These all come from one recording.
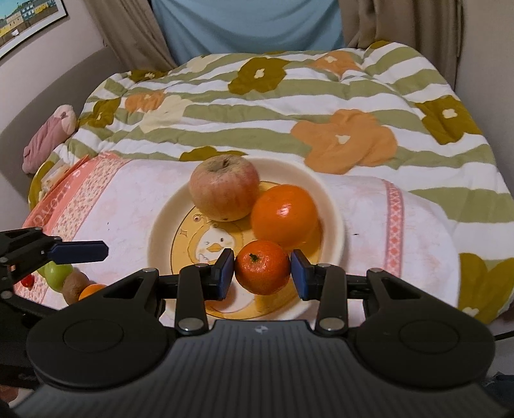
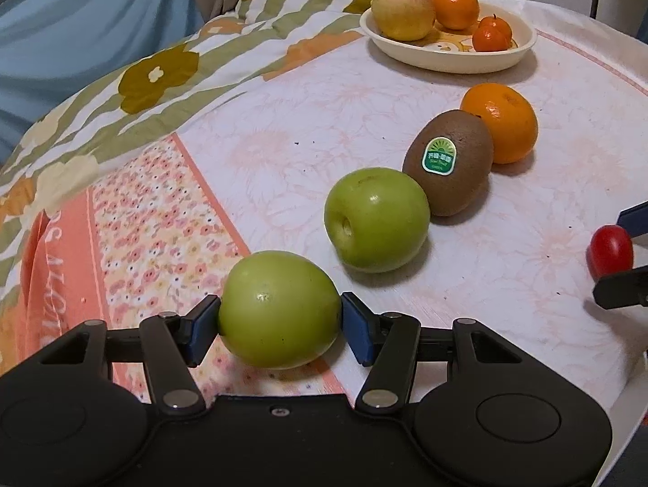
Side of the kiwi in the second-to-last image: left.
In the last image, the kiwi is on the right.
